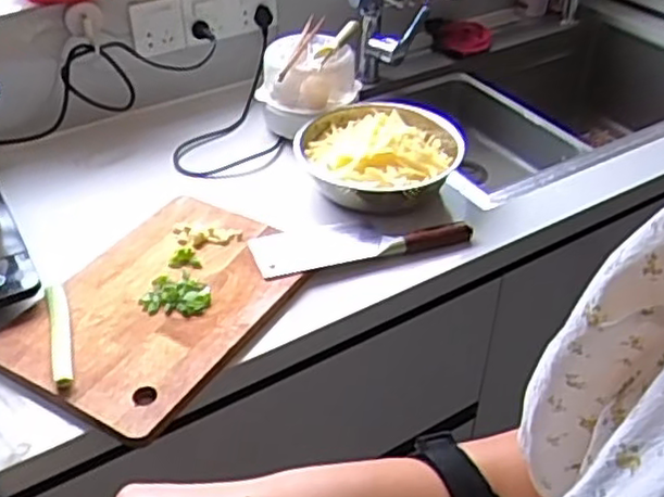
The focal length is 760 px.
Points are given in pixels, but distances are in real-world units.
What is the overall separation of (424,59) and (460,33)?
97 millimetres

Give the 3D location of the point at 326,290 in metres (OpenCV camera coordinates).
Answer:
(-0.007, 0.051, 0.929)

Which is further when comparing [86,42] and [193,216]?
[86,42]

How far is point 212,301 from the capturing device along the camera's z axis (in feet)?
2.95

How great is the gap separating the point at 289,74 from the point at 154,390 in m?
0.57

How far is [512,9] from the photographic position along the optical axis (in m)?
1.47

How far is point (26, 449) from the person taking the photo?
2.479ft

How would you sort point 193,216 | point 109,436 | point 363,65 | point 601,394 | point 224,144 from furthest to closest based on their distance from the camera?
1. point 363,65
2. point 224,144
3. point 193,216
4. point 109,436
5. point 601,394

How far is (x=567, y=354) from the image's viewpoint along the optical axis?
315mm

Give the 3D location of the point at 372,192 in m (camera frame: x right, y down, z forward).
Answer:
(0.053, -0.073, 1.001)

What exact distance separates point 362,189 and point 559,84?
0.74 meters

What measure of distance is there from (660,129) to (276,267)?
675 mm

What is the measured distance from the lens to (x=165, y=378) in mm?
806

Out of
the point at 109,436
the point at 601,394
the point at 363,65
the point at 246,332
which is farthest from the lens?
the point at 363,65

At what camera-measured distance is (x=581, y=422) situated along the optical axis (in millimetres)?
346

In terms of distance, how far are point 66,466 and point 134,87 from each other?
0.71 metres

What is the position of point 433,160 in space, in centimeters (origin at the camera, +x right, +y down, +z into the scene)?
(14.0, -12.3, 105.8)

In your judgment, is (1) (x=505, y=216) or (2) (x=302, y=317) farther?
(1) (x=505, y=216)

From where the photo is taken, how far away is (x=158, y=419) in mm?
765

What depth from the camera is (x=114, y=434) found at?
0.77m

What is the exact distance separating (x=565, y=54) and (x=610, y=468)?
1.35 meters

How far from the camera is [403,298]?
3.127 ft

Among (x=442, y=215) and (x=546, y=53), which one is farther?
(x=546, y=53)
